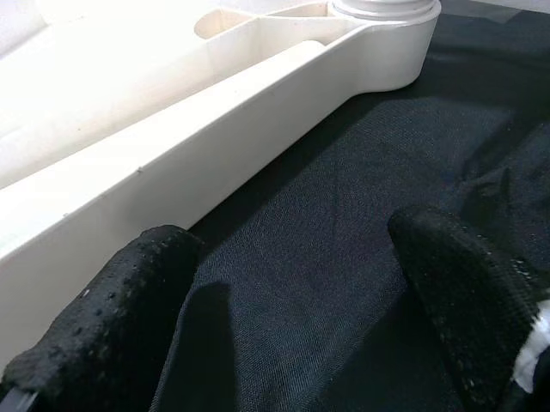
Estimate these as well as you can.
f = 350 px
Find the distance between point (305, 274) and the camera. Tell me briefly.
Answer:
The depth is 11.3 cm.
How much is the distance from point (477, 200) to point (322, 380)? Tell me briefly.
Answer:
Around 8.6 cm.
What distance is point (322, 380) from the camera at? Tell me briefly.
Answer:
Somewhere near 8.9 cm.
depth from camera for point (15, 369)
Tell me briefly.
Answer:
That's 5.0 cm.
